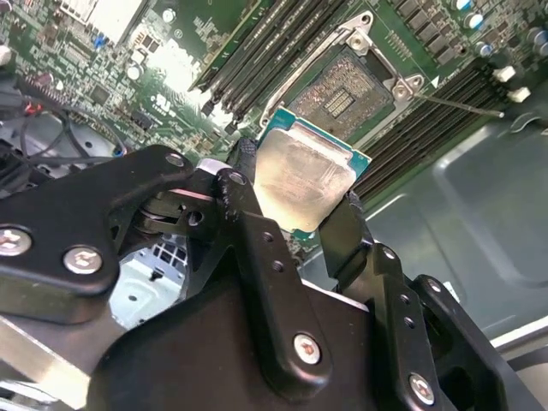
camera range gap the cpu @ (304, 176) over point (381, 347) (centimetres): 6.4
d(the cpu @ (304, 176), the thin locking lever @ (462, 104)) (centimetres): 16.5
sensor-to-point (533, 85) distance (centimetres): 23.1
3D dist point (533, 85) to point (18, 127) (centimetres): 36.7
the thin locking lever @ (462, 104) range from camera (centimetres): 23.8
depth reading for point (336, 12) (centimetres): 20.9
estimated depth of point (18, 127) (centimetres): 24.7
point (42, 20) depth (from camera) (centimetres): 21.7
